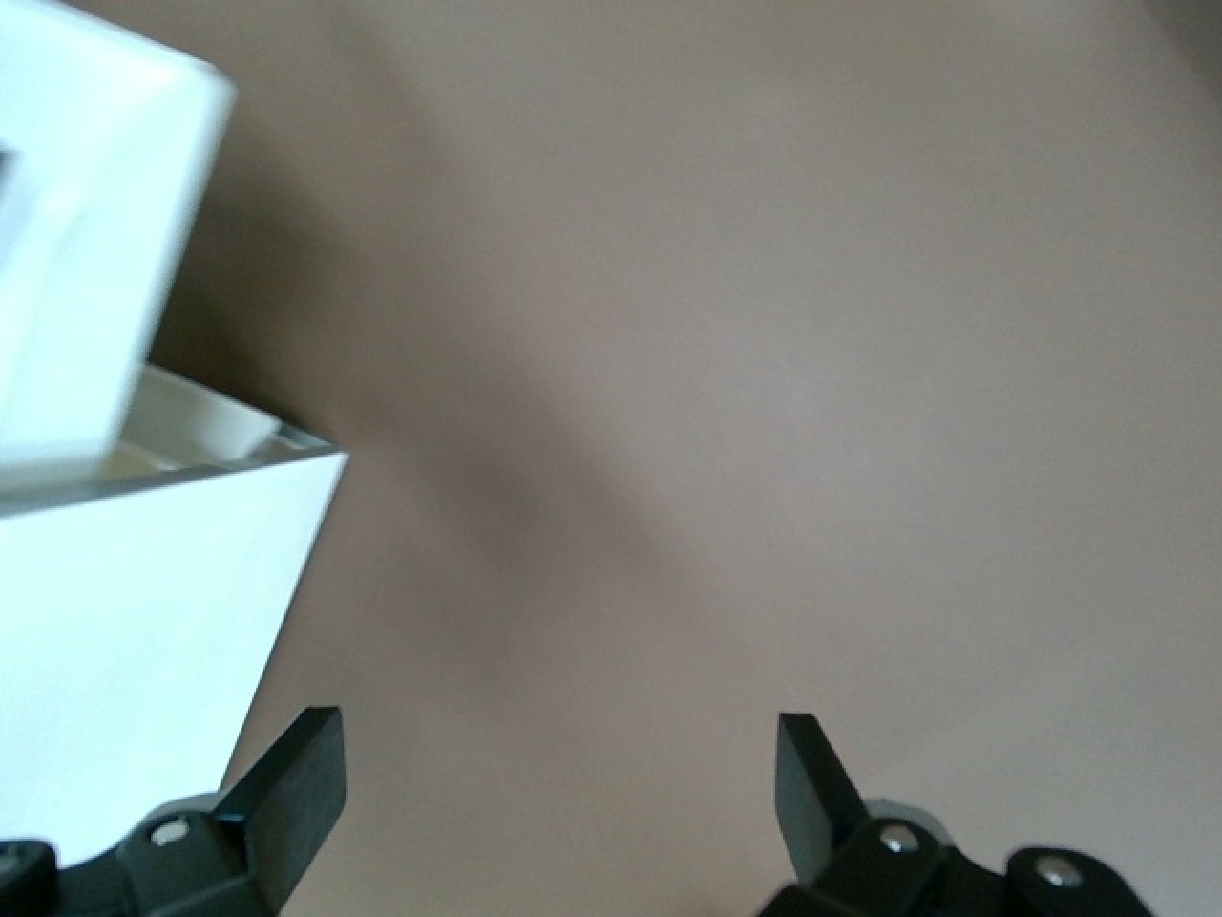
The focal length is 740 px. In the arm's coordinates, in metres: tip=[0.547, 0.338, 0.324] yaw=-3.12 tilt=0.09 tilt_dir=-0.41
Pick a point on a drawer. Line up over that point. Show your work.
Drawer: at (132, 612)
Going straight down, the gripper lands at: (635, 512)
Error right in the picture ~ -0.224 m
Error up in the picture ~ -0.021 m
Picture right, in the arm's axes = (cos(yaw), sin(yaw)) = (cos(-3.12), sin(-3.12)) = (-1.000, -0.022)
Picture up, in the arm's axes = (-sin(yaw), cos(yaw)) = (0.022, -1.000)
Move = error right * picture right + error up * picture up = -0.224 * (-1.000, -0.022) + (-0.021) * (0.022, -1.000) = (0.224, 0.026) m
New position = tip + move = (0.547, 0.338) + (0.224, 0.026) = (0.771, 0.364) m
Length of the move = sqrt(0.224**2 + 0.026**2) = 0.226 m
Lined up before the move (within 0.02 m)? 0.226 >= 0.02, so no
